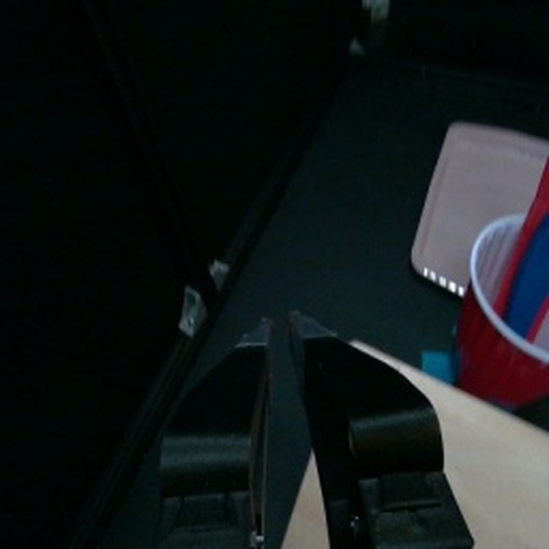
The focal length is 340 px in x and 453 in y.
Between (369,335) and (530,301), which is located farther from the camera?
(369,335)

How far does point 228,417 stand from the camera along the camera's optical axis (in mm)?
77

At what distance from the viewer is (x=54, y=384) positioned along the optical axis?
23.6 centimetres

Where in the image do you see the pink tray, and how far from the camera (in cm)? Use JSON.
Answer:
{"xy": [492, 204], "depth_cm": 40.4}

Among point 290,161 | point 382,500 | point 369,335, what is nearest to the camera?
point 382,500

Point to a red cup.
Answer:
(505, 322)

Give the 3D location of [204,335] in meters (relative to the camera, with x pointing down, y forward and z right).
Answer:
(0.046, 0.367, -0.079)

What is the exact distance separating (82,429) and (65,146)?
167 mm

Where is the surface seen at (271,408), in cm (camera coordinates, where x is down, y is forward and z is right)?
(9.5, 32.8, -0.5)

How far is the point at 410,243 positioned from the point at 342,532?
1.121 ft

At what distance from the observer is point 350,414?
74 millimetres

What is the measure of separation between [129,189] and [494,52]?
0.60 m

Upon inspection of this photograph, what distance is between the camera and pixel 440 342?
0.34 m

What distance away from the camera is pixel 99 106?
21.9 centimetres

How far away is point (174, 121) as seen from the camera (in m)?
0.28

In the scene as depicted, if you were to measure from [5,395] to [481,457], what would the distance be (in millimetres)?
289

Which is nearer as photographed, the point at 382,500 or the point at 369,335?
the point at 382,500

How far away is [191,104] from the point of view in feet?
0.97

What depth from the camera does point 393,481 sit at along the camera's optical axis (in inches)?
2.79
